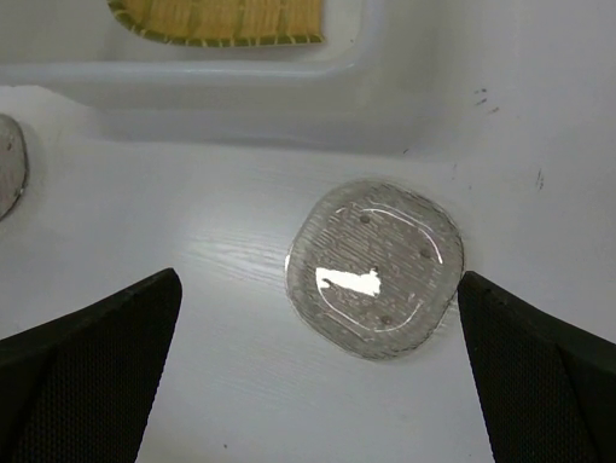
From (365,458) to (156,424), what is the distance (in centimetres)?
19.5

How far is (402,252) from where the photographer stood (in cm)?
40.8

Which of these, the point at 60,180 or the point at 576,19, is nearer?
the point at 576,19

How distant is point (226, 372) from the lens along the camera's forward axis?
435 mm

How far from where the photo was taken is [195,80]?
366 millimetres

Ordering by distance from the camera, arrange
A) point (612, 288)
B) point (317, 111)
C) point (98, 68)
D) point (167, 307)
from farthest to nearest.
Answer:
point (317, 111)
point (98, 68)
point (612, 288)
point (167, 307)

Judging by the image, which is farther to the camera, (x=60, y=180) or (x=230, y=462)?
(x=60, y=180)

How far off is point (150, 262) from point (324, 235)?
0.181 meters

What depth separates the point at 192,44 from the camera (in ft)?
1.546

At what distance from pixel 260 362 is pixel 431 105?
279 mm

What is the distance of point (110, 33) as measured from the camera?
558mm

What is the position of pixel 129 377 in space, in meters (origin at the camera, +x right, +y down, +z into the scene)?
(-0.043, 0.035, 0.117)

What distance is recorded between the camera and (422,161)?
42.1cm

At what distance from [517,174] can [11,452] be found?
0.396 m

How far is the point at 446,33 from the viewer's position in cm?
44.0

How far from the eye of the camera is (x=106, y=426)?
0.106 metres

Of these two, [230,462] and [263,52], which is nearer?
[230,462]

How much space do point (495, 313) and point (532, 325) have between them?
0.052 ft

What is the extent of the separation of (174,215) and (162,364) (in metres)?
0.363

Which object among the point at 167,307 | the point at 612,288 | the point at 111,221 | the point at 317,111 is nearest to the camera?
the point at 167,307

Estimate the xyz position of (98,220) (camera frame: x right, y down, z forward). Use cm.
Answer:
(-22.1, -1.2, 51.4)

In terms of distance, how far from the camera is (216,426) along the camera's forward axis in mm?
427

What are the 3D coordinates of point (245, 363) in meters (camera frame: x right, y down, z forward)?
(-0.055, 0.117, 0.431)
